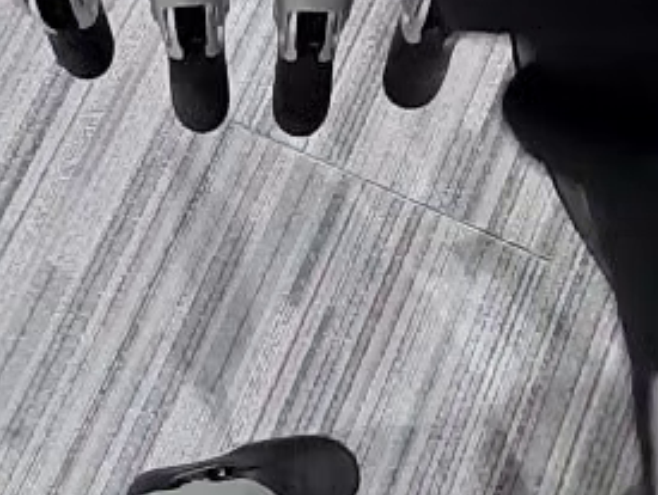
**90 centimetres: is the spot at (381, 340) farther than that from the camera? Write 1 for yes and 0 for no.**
0

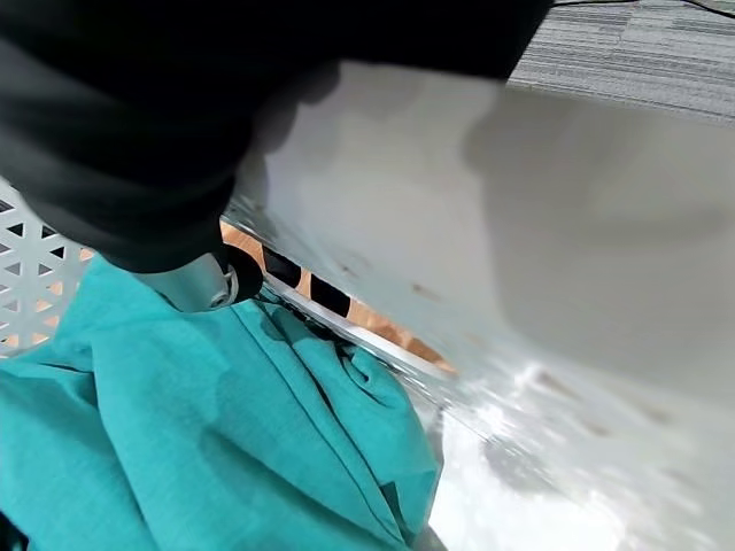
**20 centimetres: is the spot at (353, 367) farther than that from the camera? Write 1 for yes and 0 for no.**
0

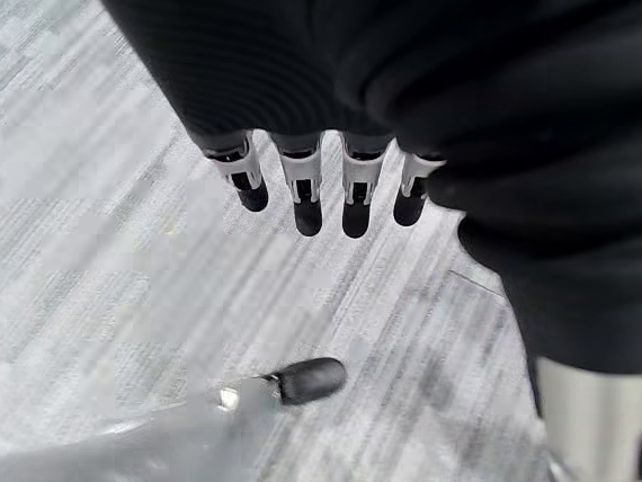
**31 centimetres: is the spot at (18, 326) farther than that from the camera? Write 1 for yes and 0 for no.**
1

